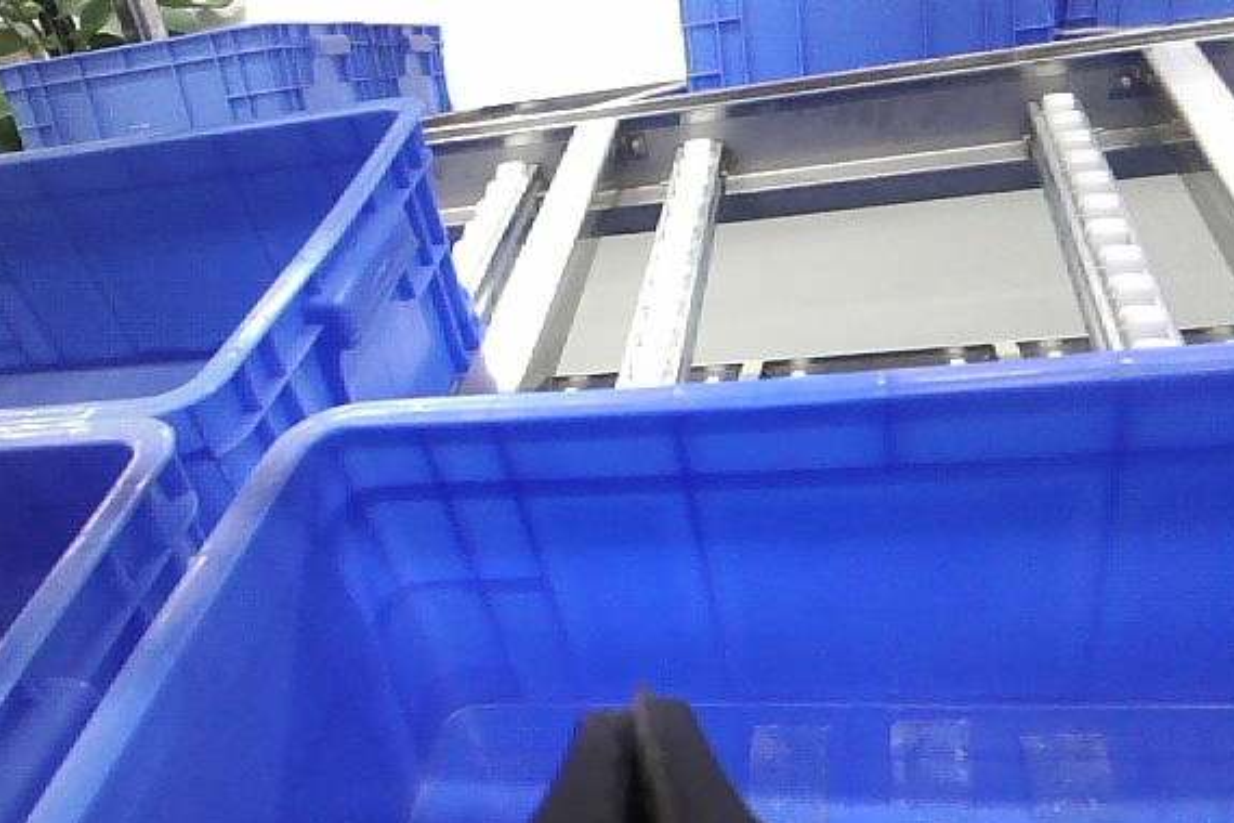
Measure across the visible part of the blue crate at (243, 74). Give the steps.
Actual size ≈ 66.4 cm
Opposite edges: (7, 98), (440, 60)
Size in pixels = √((440 − 7)² + (98 − 60)²) = 435 px
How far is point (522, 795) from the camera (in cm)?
43.4
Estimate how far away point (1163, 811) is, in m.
0.379
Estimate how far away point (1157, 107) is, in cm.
84.2
